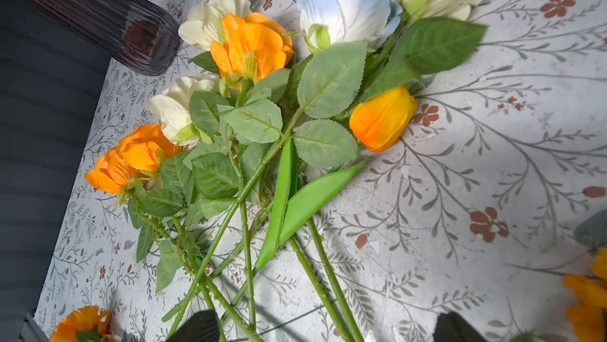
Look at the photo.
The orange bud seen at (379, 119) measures 3.0 centimeters across.
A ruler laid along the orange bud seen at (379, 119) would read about 4.3 centimeters.
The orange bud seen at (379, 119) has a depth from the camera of 17.6 centimeters.
